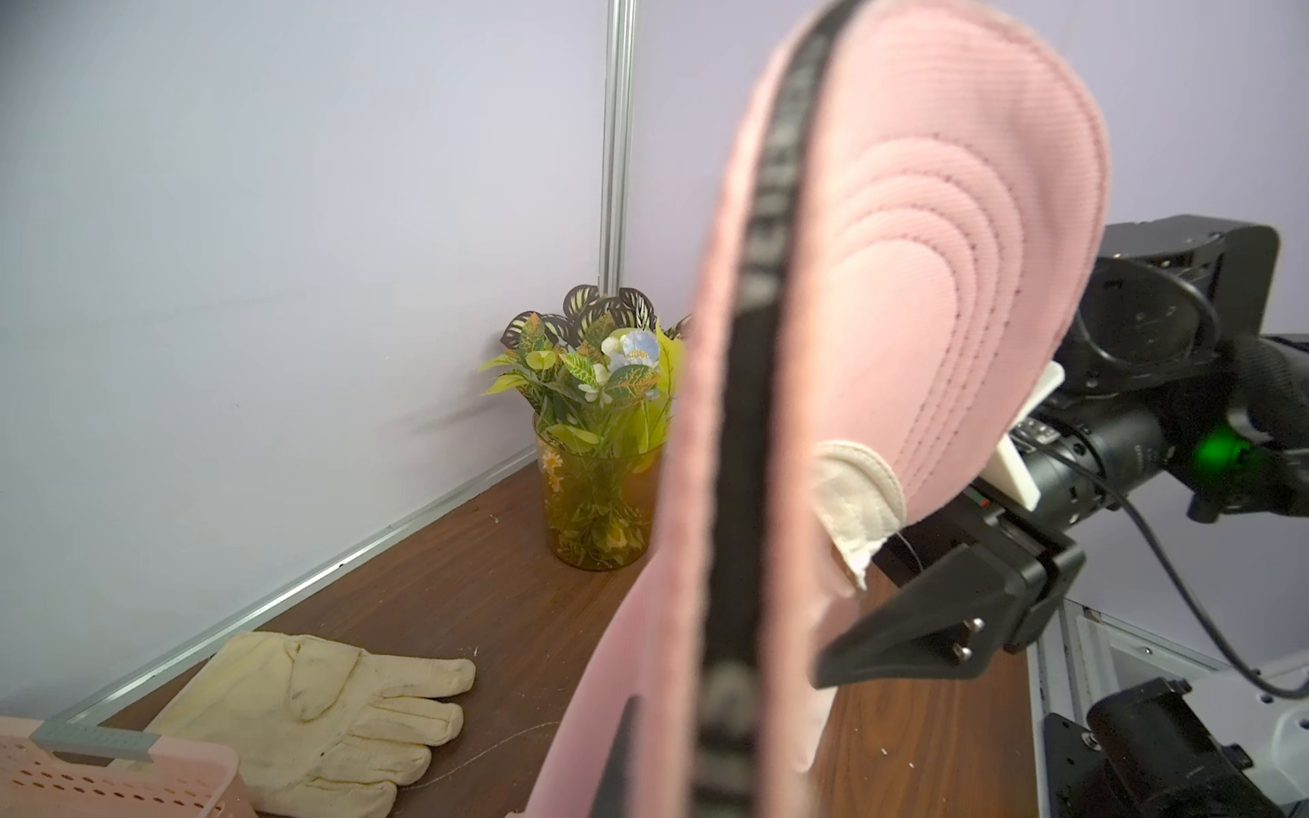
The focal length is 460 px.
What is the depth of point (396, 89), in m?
0.424
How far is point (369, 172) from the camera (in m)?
0.432
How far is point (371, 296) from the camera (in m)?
0.473
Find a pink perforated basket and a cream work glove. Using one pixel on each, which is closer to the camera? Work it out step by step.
Pink perforated basket: pixel (193, 785), depth ≈ 30.5 cm
Cream work glove: pixel (329, 720), depth ≈ 39.4 cm
Compare the depths: 30.5 < 39.4
Answer: pink perforated basket
